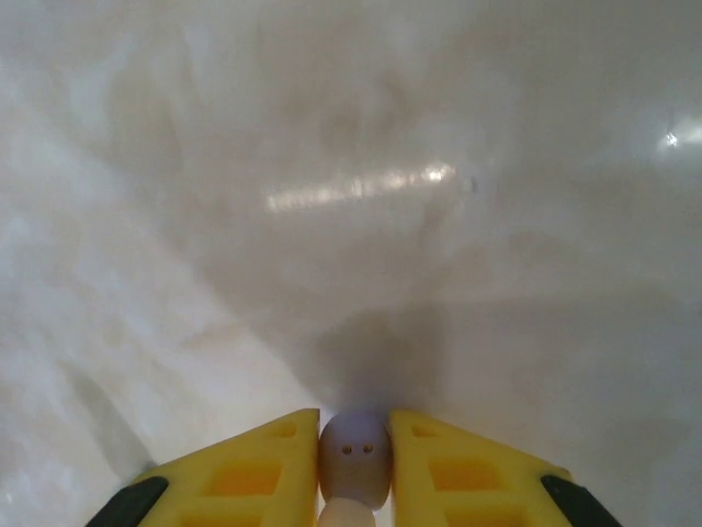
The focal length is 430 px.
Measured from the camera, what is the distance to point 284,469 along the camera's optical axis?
0.066 meters

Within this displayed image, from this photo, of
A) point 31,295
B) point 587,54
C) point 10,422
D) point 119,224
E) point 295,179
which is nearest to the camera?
point 587,54

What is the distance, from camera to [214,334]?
0.346ft

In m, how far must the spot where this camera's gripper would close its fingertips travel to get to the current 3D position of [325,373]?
0.014

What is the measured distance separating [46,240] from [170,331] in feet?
0.153

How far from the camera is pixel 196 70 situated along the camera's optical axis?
0.086 metres

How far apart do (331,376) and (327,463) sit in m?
0.018

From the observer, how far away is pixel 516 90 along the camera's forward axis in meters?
0.066

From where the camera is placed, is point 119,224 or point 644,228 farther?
point 119,224

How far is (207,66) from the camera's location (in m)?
0.085

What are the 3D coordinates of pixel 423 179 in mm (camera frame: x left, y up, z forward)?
(-13, 15, 75)

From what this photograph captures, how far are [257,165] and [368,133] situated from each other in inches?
0.97

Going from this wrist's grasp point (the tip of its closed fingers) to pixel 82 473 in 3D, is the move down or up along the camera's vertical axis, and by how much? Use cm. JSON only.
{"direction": "down", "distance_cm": 3.6}

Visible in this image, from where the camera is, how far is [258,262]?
0.094 m

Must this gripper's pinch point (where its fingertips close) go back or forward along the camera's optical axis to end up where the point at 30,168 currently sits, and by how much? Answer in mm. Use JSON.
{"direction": "forward", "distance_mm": 21}

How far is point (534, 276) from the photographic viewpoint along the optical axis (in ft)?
0.239

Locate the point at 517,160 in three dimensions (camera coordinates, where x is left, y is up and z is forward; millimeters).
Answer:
(-27, 17, 69)

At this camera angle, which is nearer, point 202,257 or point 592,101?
point 592,101

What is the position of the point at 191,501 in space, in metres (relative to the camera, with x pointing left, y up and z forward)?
(0.022, -0.032, 0.058)

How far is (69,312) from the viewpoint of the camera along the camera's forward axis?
125 millimetres

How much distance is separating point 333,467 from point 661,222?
70 millimetres

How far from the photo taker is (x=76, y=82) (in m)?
0.099

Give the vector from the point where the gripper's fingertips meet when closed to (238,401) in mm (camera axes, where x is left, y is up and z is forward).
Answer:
(29, 2, 15)

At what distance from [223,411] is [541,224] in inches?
3.49

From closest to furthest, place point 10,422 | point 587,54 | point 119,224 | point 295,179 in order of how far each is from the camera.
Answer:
point 587,54
point 295,179
point 119,224
point 10,422

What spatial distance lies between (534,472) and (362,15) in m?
0.077

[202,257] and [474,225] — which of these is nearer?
[474,225]
